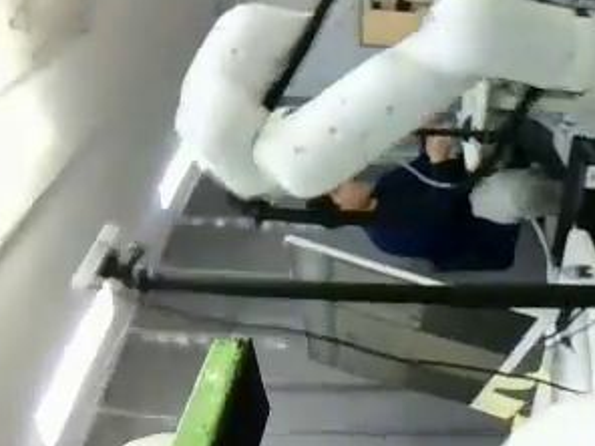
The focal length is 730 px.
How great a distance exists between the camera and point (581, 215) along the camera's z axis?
2.271m

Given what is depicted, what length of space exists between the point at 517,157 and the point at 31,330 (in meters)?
2.136

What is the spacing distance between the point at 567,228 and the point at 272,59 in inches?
67.11

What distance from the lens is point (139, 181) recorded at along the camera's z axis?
4175mm

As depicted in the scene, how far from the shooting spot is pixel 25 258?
2865 mm

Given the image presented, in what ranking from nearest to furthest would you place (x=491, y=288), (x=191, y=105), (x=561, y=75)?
(x=491, y=288), (x=561, y=75), (x=191, y=105)

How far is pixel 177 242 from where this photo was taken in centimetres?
449.5

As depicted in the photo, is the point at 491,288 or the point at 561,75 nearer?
the point at 491,288

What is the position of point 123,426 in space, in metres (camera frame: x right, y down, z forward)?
(-0.834, 0.958, 3.315)

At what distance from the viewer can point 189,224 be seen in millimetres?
4639

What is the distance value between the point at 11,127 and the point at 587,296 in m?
2.514

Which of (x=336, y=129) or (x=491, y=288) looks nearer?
(x=491, y=288)

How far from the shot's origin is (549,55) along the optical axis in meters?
0.846

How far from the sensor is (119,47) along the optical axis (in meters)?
3.651

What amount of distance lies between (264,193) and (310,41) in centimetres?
25.2

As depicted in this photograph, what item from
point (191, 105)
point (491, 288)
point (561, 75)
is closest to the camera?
point (491, 288)

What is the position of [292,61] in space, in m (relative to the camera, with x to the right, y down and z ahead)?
(-0.010, -0.232, 1.043)

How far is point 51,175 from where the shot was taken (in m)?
3.026

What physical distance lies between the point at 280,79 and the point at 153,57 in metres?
3.274

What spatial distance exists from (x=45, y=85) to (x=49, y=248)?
0.687 metres

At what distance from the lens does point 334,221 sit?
118.70 inches

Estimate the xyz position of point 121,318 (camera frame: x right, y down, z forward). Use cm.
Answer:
(-91.0, 49.4, 369.2)
